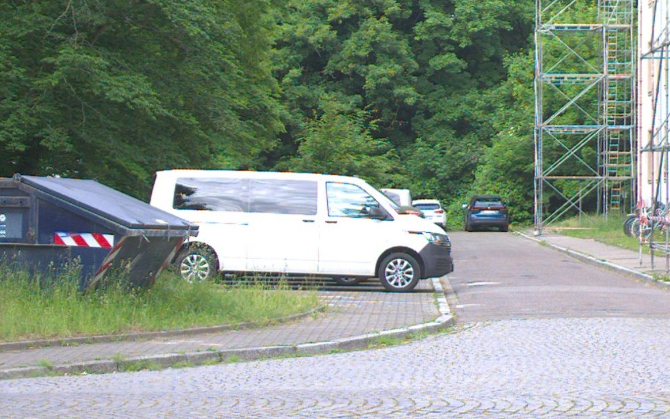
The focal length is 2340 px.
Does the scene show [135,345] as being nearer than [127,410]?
No

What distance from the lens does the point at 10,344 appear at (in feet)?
76.1

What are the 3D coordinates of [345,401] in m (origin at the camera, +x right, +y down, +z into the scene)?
(0.07, 1.34, 16.50)

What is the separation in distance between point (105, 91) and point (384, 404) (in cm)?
4518

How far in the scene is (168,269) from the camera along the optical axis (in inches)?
1054

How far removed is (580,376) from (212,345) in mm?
5688

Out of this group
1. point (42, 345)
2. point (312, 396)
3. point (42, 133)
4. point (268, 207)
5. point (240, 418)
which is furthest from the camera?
point (42, 133)

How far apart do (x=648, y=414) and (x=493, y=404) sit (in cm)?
115

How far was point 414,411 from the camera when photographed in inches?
623

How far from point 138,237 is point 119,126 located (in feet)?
100

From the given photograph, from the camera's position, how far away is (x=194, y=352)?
22.7 m

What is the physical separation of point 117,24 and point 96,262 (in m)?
33.0

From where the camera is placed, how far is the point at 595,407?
52.5 ft

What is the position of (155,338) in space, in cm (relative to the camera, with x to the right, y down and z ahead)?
(-188, 135, 2469)

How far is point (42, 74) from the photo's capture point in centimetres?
5371

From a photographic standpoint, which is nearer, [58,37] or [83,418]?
[83,418]

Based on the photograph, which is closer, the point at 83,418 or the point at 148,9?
the point at 83,418

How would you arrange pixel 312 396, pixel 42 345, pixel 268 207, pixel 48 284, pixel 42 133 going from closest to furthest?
pixel 312 396 < pixel 42 345 < pixel 48 284 < pixel 268 207 < pixel 42 133

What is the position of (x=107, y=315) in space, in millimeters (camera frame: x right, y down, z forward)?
(-2378, 1096, 24645)

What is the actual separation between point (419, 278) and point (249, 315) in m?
12.6

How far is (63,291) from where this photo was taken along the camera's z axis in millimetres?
25271

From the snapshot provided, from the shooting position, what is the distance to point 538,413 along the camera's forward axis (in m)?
15.7

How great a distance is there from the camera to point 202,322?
25.7m
